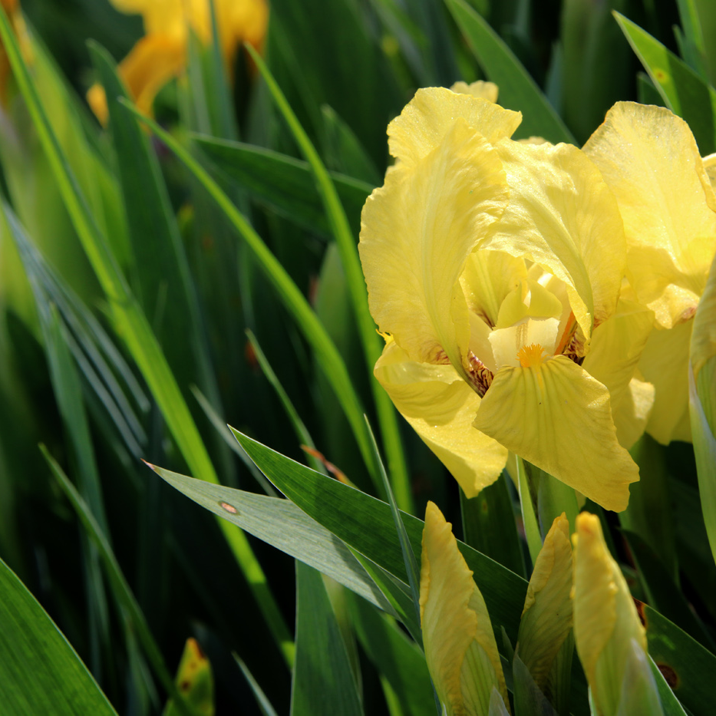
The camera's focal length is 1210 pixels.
Input: How far does the iris × hybrida specimen located at x=505, y=299 extend at its longest?
Output: About 84 mm
Input: Longest visible extent of the ruffled yellow petal located at x=430, y=243?
Output: About 48 mm
Input: How far off is the leaf blade with curled edge located at x=282, y=532 from the ruffled yellow petal located at x=430, y=243?
Output: About 64 mm
